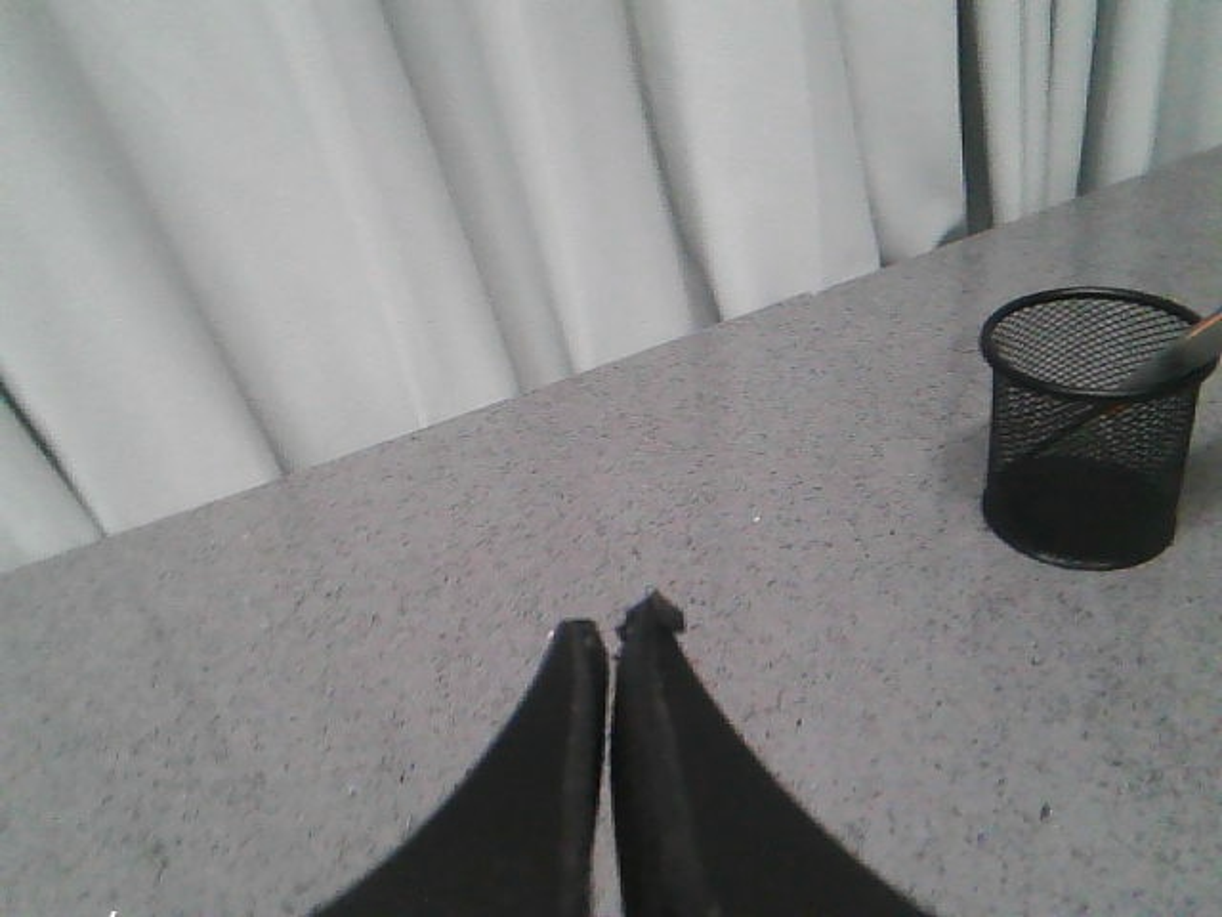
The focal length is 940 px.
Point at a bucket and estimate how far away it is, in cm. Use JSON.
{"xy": [1091, 423], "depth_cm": 37.5}
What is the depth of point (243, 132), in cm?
48.7
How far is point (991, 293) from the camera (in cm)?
62.7
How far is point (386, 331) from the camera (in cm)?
55.3
